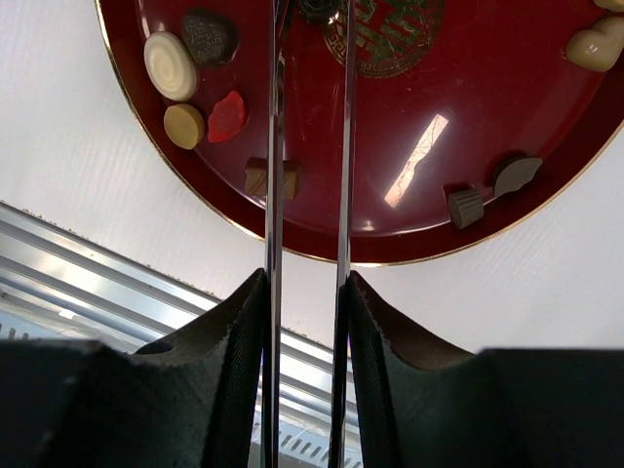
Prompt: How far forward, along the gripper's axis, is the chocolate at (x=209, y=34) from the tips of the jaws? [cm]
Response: 13.6

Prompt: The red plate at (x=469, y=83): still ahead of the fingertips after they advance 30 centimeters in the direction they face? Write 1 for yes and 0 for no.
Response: 0

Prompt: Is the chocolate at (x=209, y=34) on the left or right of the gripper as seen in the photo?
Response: left

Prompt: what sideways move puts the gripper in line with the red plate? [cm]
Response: right 9.7

